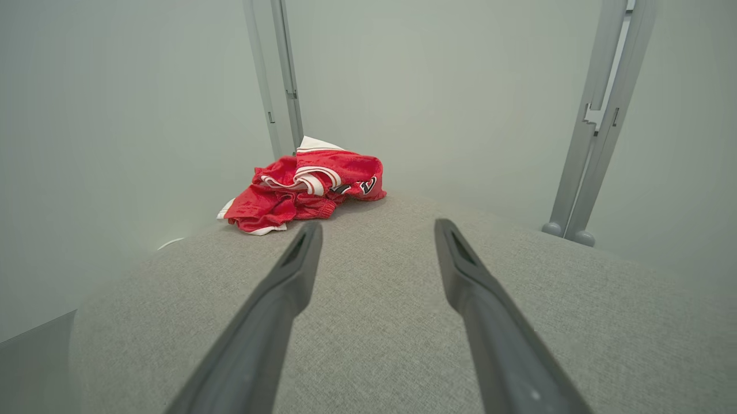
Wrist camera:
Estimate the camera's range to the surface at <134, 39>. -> 62.7 cm
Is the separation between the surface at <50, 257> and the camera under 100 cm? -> yes
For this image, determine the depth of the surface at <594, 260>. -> 33.5 cm
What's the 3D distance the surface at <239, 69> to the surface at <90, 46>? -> 32.6 cm
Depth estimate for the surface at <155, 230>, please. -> 77.2 cm
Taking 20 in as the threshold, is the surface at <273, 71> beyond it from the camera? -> yes
